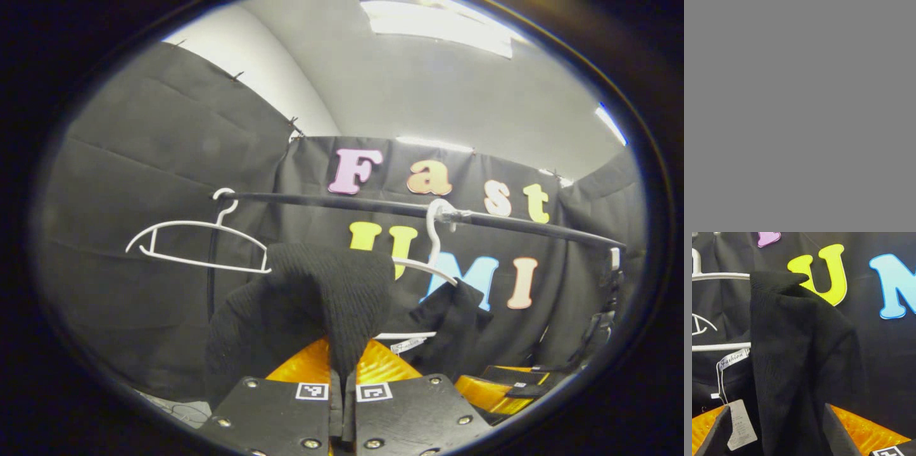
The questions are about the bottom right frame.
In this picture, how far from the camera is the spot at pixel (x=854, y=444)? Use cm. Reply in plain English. The distance from the camera to the spot at pixel (x=854, y=444) is 9 centimetres.
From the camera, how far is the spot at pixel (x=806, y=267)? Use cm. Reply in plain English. The distance between the lens and the spot at pixel (x=806, y=267) is 82 centimetres.
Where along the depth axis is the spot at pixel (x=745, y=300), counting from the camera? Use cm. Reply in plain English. The distance from the camera to the spot at pixel (x=745, y=300) is 98 centimetres.
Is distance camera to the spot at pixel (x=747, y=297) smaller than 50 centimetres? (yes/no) No
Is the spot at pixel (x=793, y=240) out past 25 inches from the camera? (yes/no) Yes
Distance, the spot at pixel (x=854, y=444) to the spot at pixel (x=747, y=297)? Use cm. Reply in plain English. The real-world distance between the spot at pixel (x=854, y=444) and the spot at pixel (x=747, y=297) is approximately 100 centimetres.
